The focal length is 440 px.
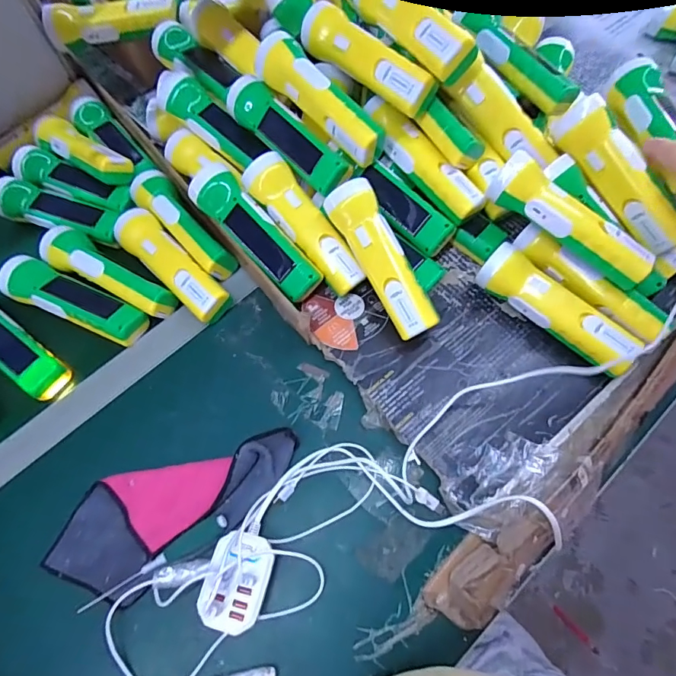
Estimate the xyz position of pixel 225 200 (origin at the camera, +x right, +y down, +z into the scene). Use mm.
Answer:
(-119, -146, 467)

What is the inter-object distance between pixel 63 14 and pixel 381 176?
479 millimetres

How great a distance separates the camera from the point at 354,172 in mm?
481

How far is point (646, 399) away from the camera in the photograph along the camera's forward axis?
15.70 inches

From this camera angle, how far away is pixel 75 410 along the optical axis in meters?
0.470

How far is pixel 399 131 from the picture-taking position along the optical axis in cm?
48.0

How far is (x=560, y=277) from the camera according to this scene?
461 mm

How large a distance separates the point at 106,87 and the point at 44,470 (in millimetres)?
515

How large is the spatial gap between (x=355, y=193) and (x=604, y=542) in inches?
42.97

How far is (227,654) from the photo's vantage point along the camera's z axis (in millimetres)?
372

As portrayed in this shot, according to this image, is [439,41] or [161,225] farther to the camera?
[161,225]

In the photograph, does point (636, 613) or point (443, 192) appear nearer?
point (443, 192)

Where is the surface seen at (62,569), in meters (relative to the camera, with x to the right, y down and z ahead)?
(-0.250, 0.210, 0.399)

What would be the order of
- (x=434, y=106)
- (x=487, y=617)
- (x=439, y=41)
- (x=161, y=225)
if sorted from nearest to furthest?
1. (x=487, y=617)
2. (x=439, y=41)
3. (x=434, y=106)
4. (x=161, y=225)

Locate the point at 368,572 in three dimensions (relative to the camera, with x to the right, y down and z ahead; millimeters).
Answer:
(27, 210, 394)

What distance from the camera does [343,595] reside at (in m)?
0.388

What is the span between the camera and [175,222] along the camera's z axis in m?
0.514

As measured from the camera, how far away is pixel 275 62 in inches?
18.58

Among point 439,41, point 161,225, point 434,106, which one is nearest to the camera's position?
point 439,41

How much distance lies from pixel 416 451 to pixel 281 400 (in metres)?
0.145

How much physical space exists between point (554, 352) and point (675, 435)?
0.788 m

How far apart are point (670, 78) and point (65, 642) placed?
0.958m

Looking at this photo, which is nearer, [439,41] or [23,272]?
[439,41]
